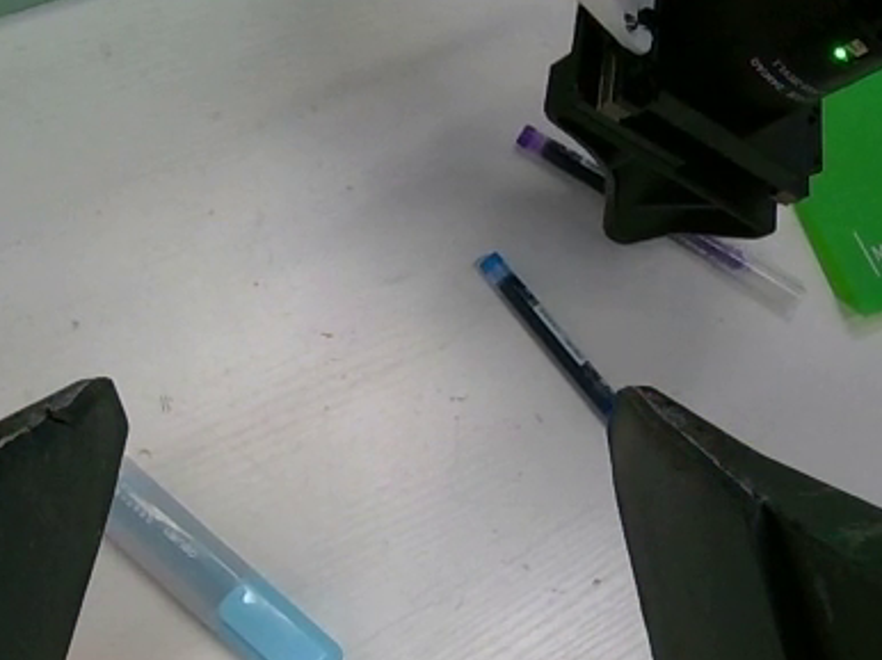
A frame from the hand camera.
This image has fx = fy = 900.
Input: Q: lateral offset of the blue highlighter at (227, 597) from the end effector's fingertips. Report lengths in m.
Output: 0.051 to the left
Input: Compute the depth of the blue highlighter at (227, 597) in camera coordinates. Report lengths in m. Digits only.
Output: 0.302
